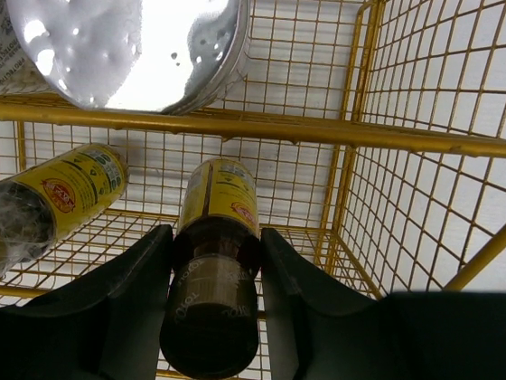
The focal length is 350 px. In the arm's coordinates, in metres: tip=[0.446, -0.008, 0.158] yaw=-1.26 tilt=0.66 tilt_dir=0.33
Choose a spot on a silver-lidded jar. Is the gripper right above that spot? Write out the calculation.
Silver-lidded jar: at (135, 25)
Where the gripper would land: (217, 234)
Offset right in the image ≈ -0.016 m
Offset up in the image ≈ 0.069 m
Image right, in the arm's axes = (cos(yaw), sin(yaw)) = (cos(-1.26), sin(-1.26)) = (0.306, -0.952)
Image up, in the arm's axes = (-sin(yaw), cos(yaw)) = (0.952, 0.306)
Move = offset right × image right + offset up × image up = -0.016 × (0.306, -0.952) + 0.069 × (0.952, 0.306) = (0.061, 0.036) m
New position = tip + move = (0.446, -0.008) + (0.061, 0.036) = (0.507, 0.028) m
Length of the move = √(0.061² + 0.036²) = 0.071 m
Lined up (within 0.02 m)? 0.071 ≥ 0.02, so no
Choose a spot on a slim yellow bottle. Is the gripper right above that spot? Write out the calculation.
Slim yellow bottle: at (219, 197)
Where the gripper would land: (217, 234)
Offset right in the image ≈ 0.000 m
Offset up in the image ≈ 0.014 m
Image right, in the arm's axes = (cos(yaw), sin(yaw)) = (cos(-1.26), sin(-1.26)) = (0.306, -0.952)
Image up, in the arm's axes = (-sin(yaw), cos(yaw)) = (0.952, 0.306)
Move = offset right × image right + offset up × image up = 0.000 × (0.306, -0.952) + 0.014 × (0.952, 0.306) = (0.013, 0.004) m
New position = tip + move = (0.446, -0.008) + (0.013, 0.004) = (0.459, -0.004) m
Length of the move = √(0.013² + 0.004²) = 0.014 m
Lined up (within 0.02 m)? 0.014 < 0.02, so yes
